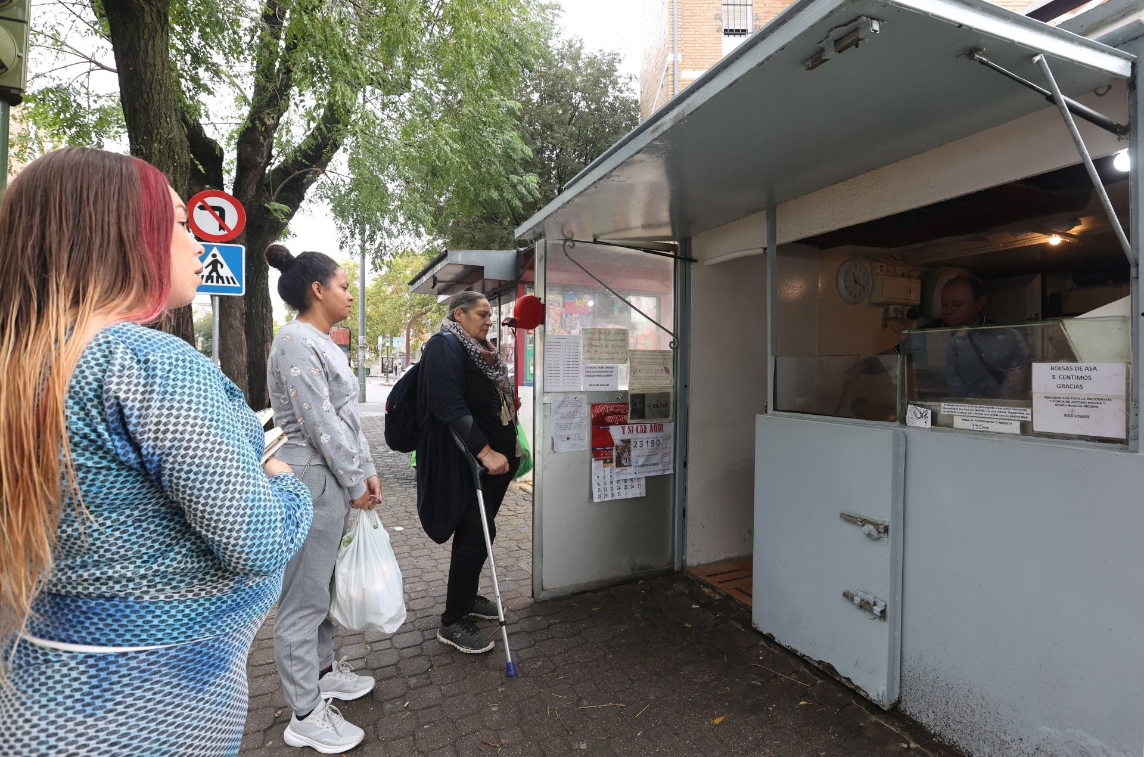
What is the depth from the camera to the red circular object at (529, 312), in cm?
393.6
